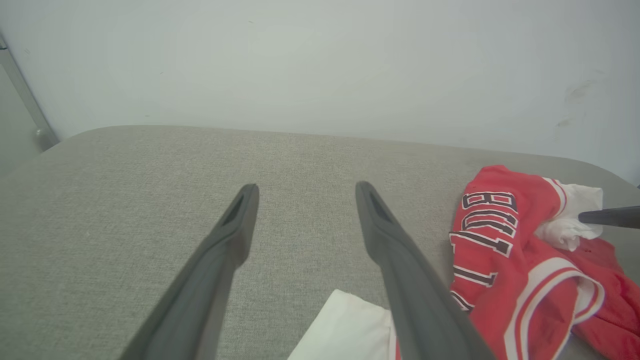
(1) Compare the depth of the surface at <210, 14> and the surface at <343, 232>; which is closer to the camera?
Solution: surface at <343, 232>
(2) Depth order question: does the surface at <521, 283> come after the surface at <492, 193> going away from the camera?
Solution: No
(3) Can you tell if the surface at <443, 215> is more than 0.5 m away from the camera?
Solution: No
(4) Identify whichever of the surface at <324, 140> and the surface at <546, 203> lies farther from the camera.
Solution: surface at <324, 140>
(5) Distance of the surface at <343, 232> relative to the surface at <443, 215> in metres?
Solution: 0.13
(6) Measure the straight-line distance from the surface at <492, 193> to the surface at <546, 203>. Report lengths in metres.
Solution: 0.05
(7) What distance separates the surface at <210, 14> from the surface at <521, 283> in metres?
Solution: 0.63
